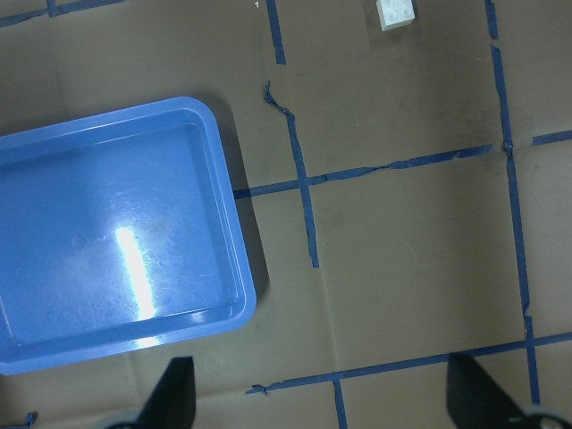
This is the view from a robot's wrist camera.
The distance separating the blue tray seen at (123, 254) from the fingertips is 392 mm.
